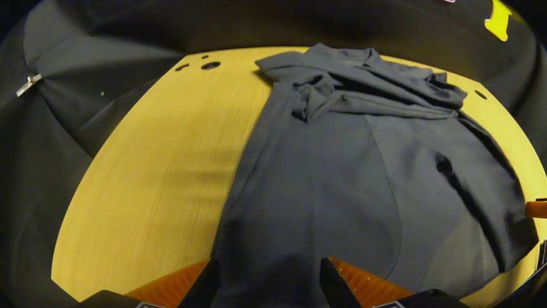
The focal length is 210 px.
- does the point at column 268, row 71 sit further than 22 centimeters away from the lens
(yes/no)
- yes
- Would you say the point at column 229, row 137 or the point at column 187, row 174 is farther from the camera?
- the point at column 229, row 137
- What distance is the desk located at column 159, row 179 from the camera at? In centimetres, please.
- 24.8 centimeters
- Am I right that the point at column 177, row 45 is closer to the camera than the point at column 302, row 121, or not? (yes/no)
- no
- Estimate depth: the point at column 215, row 126. In centimetres, please.
- 31.3 centimeters
- Please determine how far apart the desk located at column 159, row 179 and the point at column 127, row 75 are. In centimetres, please.
- 54.7 centimeters
- Camera distance of the point at column 127, row 75? In centimetres, please.
- 52.2 centimeters
